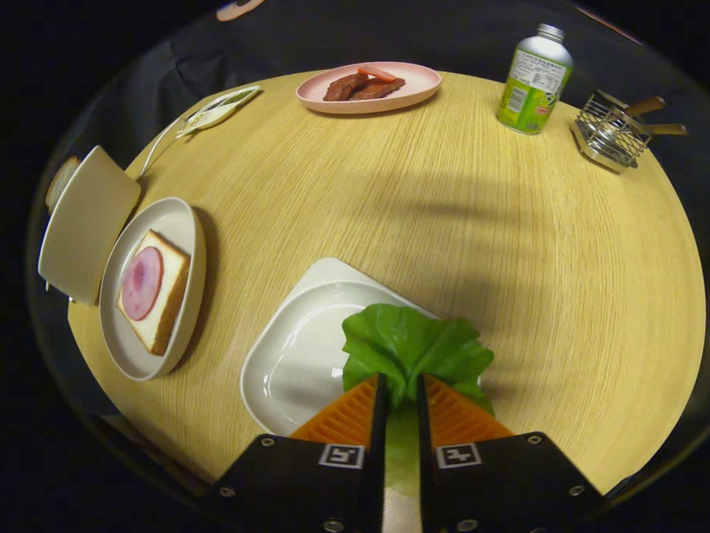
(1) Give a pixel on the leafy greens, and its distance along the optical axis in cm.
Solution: [411, 348], 13.9 cm
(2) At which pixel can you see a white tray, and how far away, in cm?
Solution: [293, 352], 16.9 cm
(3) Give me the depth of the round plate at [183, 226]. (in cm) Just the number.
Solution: 22.2
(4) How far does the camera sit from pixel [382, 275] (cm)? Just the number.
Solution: 17.8
